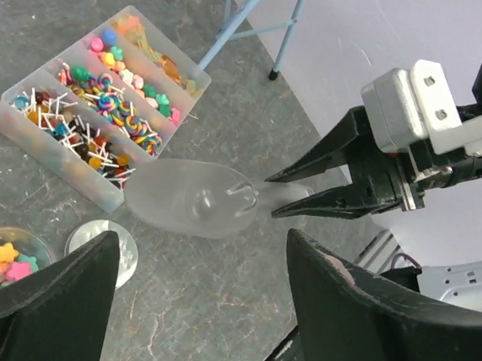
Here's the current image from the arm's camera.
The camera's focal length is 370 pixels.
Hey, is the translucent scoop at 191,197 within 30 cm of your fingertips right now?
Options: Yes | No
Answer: Yes
